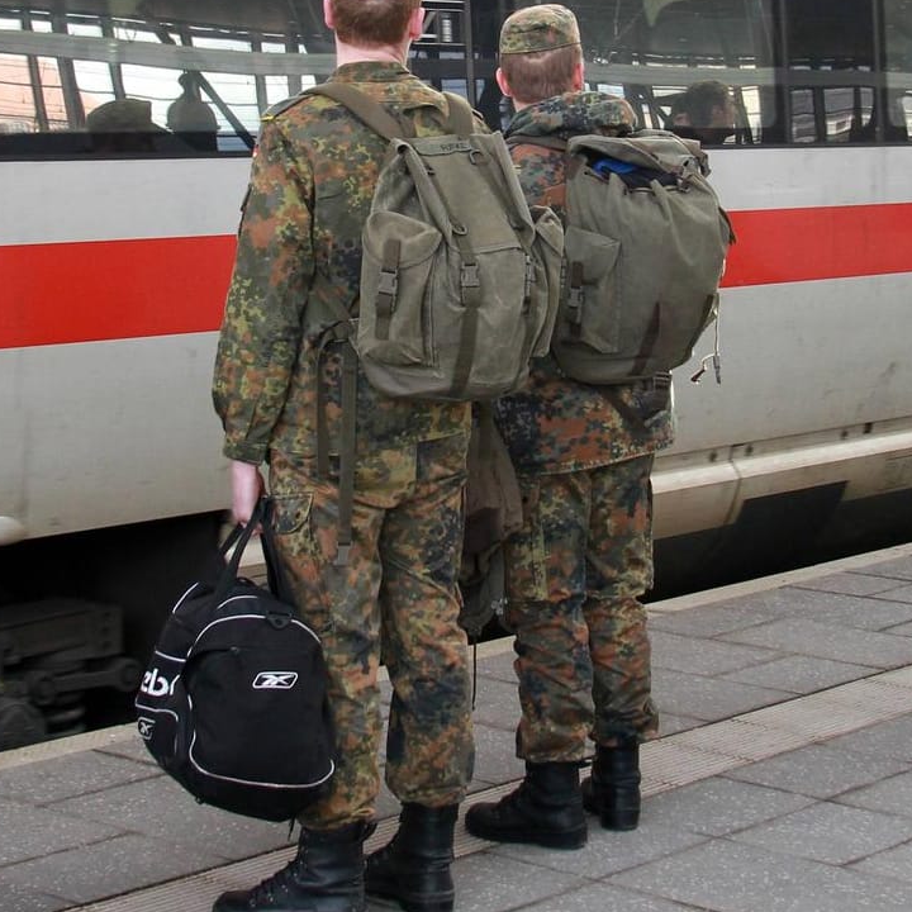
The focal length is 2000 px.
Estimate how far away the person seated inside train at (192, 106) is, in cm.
538.7
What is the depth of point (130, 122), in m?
5.227
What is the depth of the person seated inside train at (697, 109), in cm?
675.0
